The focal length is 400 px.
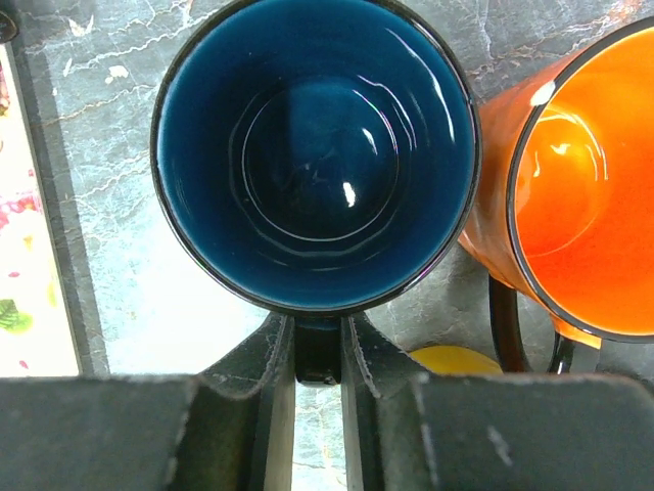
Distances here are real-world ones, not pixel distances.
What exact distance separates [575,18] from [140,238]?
0.749 feet

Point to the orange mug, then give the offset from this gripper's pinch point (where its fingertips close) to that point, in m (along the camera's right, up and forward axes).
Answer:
[572, 225], offset (0.118, 0.030, 0.036)

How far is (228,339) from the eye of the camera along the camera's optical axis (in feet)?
0.676

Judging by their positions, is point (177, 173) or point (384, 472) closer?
point (384, 472)

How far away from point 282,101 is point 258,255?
53 millimetres

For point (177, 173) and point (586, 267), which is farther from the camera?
point (586, 267)

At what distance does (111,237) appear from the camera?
0.197 meters

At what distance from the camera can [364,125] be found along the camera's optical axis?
0.139m

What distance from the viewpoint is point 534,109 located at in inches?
4.10

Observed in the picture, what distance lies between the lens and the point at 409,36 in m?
0.104

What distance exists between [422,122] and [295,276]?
0.062 meters

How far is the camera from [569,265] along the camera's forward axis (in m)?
0.169

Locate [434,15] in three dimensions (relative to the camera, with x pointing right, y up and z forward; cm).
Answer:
(4.9, 10.4, 17.8)

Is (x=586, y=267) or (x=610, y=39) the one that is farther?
(x=586, y=267)

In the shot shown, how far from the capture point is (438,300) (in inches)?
7.94

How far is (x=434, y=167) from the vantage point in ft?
0.396

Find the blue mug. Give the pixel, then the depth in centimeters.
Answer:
(312, 153), 14.3 centimeters

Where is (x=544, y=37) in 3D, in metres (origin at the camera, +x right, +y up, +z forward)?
(0.100, 0.095, 0.180)

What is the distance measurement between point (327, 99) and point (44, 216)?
0.491 feet

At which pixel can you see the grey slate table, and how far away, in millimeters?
(123,297), 202 millimeters
